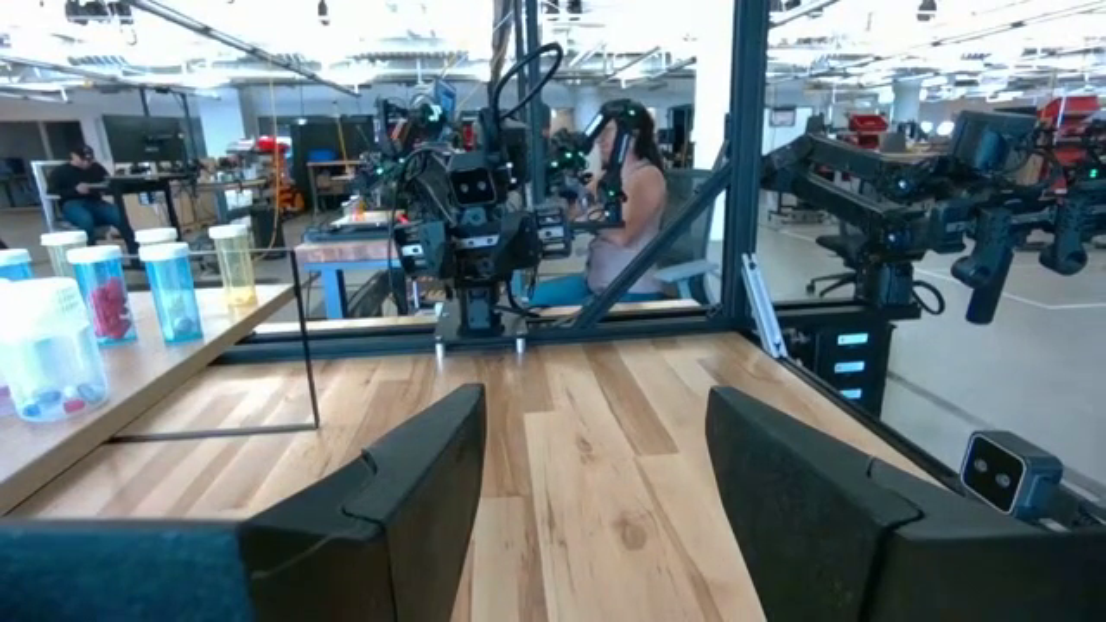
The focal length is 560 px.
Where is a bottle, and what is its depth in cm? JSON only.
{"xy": [94, 260], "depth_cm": 35.0}
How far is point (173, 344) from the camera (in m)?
0.36
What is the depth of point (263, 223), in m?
4.58
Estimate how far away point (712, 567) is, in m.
0.35
